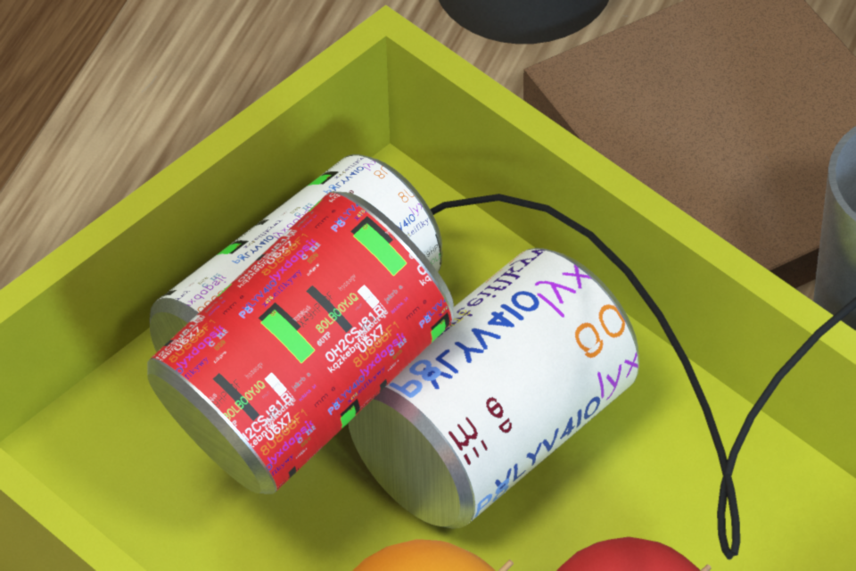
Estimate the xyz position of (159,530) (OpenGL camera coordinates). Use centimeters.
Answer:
(-11.4, -10.4, -142.8)

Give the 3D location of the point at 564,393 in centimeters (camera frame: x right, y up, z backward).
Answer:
(5.7, -4.5, -140.3)

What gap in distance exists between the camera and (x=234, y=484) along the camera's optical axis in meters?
1.442

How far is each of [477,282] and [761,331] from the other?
0.487ft

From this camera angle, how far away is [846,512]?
56.22 inches

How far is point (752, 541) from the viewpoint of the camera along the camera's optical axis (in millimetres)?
1419

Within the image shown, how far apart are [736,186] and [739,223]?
22 millimetres

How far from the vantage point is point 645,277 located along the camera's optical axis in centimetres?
147.0

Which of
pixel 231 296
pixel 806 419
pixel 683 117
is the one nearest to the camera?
pixel 231 296

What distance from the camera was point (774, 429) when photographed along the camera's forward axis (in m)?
1.457

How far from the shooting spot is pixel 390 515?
1.431m

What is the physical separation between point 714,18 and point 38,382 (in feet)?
1.218

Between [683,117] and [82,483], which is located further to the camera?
[683,117]

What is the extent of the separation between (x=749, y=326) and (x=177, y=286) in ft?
0.803

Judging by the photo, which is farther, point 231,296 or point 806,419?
point 806,419

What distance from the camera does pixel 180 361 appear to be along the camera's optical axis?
133.6cm

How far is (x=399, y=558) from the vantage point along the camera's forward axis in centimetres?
132.1
